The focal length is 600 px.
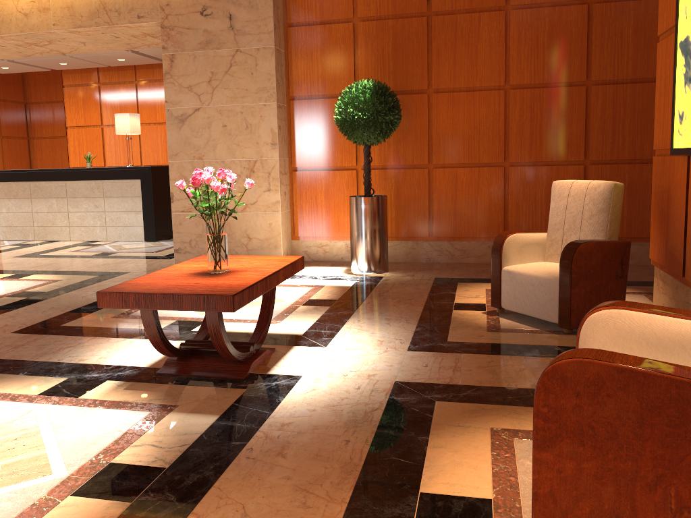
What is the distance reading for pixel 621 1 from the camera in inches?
233

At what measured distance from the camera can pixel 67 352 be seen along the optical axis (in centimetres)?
374

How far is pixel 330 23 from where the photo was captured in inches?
259

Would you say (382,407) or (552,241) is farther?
(552,241)

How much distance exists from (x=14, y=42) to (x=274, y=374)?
6.50 meters

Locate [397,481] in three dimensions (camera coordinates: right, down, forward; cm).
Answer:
(19, 88, 213)

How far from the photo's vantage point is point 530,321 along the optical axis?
4178 millimetres

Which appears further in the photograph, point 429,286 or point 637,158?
point 637,158

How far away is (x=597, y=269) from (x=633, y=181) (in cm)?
269

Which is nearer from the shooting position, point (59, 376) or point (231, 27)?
point (59, 376)

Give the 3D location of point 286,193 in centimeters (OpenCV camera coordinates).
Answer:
(-67, -47, 681)

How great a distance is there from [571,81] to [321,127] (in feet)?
8.77

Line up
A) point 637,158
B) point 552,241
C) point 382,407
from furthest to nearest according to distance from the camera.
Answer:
point 637,158
point 552,241
point 382,407

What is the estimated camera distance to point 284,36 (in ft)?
22.0

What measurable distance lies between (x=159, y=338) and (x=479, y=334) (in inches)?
78.6

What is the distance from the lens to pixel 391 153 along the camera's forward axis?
259 inches

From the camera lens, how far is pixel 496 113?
6.30 m

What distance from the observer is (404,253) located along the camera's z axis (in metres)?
6.74

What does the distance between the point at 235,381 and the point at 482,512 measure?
1.61 m

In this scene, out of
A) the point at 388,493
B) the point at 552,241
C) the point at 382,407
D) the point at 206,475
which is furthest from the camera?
the point at 552,241

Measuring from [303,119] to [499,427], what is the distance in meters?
4.86

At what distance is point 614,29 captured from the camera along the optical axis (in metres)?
5.96

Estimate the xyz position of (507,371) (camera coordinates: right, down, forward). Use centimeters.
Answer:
(87, 73, 321)
